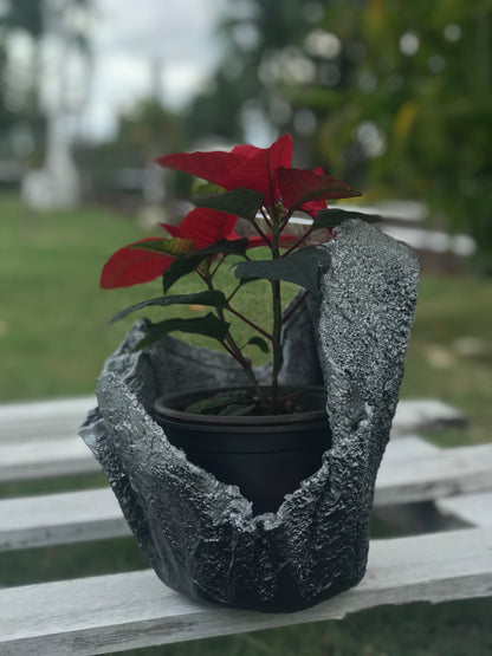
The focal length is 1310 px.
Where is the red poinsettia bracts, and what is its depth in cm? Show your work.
Location: (221, 222)
Edge pixels: (103, 270), (318, 168)
Size in the image = √((318 - 103)² + (270 - 168)²) = 238 px
Actual size ≈ 20.5 cm
Distance from the camera = focal length · actual size / size in the image = 1310 · 20.5 / 238 = 112.8 cm
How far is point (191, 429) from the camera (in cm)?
112.7
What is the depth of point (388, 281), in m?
1.13
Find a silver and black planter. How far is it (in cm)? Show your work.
Location: (322, 501)
Edge pixels: (162, 579), (410, 253)
Size in the image = √((410 - 162)² + (579 - 253)²) = 410 px
Actual size ≈ 34.6 cm
Distance from the camera = focal length · actual size / size in the image = 1310 · 34.6 / 410 = 110.6 cm
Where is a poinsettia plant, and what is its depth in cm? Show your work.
Location: (217, 241)
Edge pixels: (138, 348), (318, 168)
Size in the image = √((318 - 138)² + (348 - 168)²) = 255 px
Actual size ≈ 22.0 cm
Distance from the camera = focal length · actual size / size in the image = 1310 · 22.0 / 255 = 113.0 cm
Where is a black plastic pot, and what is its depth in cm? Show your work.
Location: (251, 445)
Edge pixels: (156, 419), (322, 456)
Size in the image = √((322 - 156)² + (456 - 419)²) = 170 px
Actual size ≈ 14.6 cm
Distance from the camera = focal length · actual size / size in the image = 1310 · 14.6 / 170 = 112.5 cm
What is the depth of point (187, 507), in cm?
108.0
